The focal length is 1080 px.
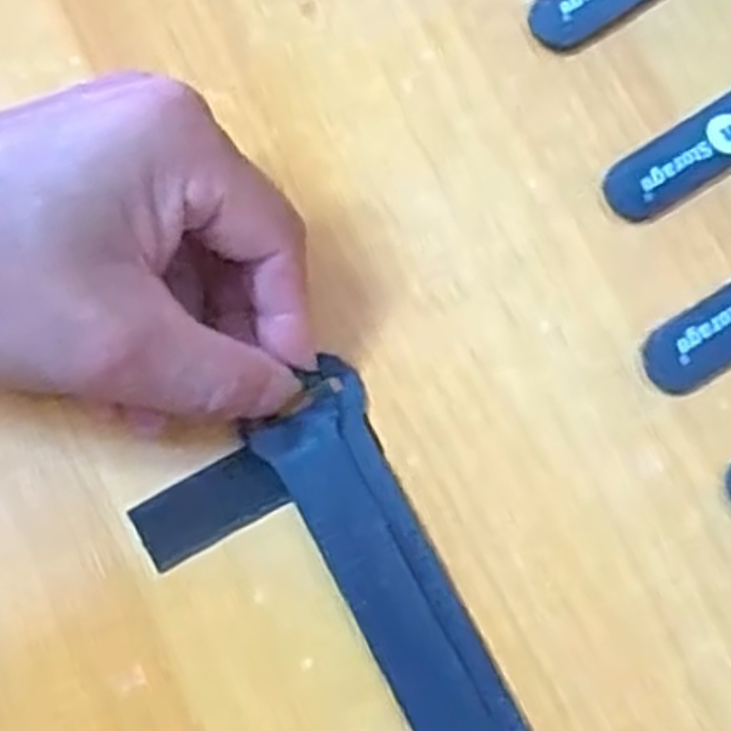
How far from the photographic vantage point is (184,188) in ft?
0.828

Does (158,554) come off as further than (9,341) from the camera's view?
Yes

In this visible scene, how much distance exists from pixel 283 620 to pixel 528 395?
9.2 cm

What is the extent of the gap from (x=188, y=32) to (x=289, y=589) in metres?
0.169

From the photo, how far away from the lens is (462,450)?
306 mm

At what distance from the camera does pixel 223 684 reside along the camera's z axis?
0.293 m

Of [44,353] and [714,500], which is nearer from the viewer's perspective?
[44,353]

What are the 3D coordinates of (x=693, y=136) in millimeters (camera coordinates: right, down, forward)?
(99, -69, 323)

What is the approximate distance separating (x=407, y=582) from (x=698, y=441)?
0.300ft

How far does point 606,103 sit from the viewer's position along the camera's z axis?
0.325 meters

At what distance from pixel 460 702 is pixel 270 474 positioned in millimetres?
79

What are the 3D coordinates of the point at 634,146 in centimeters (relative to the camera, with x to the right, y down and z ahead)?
(8.1, -6.6, 32.3)

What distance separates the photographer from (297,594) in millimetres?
299

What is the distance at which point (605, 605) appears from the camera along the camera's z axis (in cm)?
30.0

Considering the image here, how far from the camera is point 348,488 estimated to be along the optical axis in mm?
304

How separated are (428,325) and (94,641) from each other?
125 millimetres

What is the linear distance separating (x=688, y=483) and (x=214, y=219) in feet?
0.495

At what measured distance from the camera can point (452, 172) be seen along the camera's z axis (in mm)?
323

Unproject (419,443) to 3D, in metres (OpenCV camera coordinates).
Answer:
(0.015, 0.022, 0.306)

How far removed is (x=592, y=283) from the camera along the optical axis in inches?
12.44
